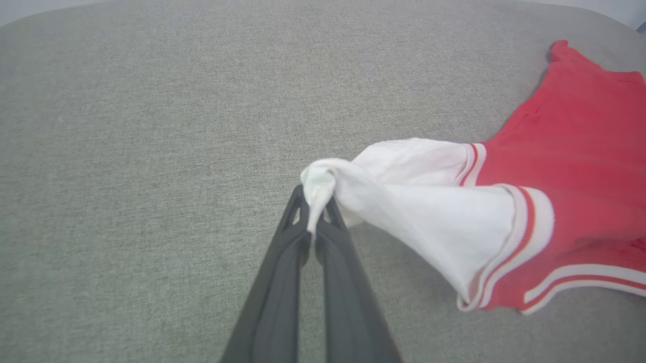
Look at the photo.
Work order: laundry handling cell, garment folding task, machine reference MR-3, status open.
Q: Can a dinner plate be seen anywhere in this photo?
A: No, there is no dinner plate in view.
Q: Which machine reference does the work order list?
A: The work order lists machine reference MR-3.
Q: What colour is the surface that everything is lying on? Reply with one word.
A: Grey
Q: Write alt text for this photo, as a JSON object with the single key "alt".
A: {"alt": "A dark gripper pinches the white part of a red and white garment lying on a grey surface."}
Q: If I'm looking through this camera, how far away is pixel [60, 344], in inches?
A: 4.5 inches
